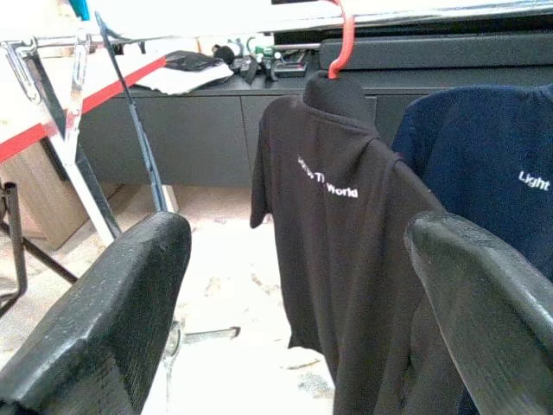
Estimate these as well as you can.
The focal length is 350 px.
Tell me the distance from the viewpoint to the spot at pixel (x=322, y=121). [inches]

approximately 13 inches

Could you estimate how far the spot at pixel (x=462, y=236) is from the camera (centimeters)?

approximately 8 centimeters

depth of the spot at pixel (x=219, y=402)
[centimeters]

approximately 85 centimeters

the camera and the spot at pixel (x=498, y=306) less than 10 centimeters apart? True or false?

true

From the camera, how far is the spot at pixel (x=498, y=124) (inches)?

approximately 14 inches

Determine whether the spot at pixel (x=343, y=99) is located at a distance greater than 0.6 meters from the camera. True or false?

false

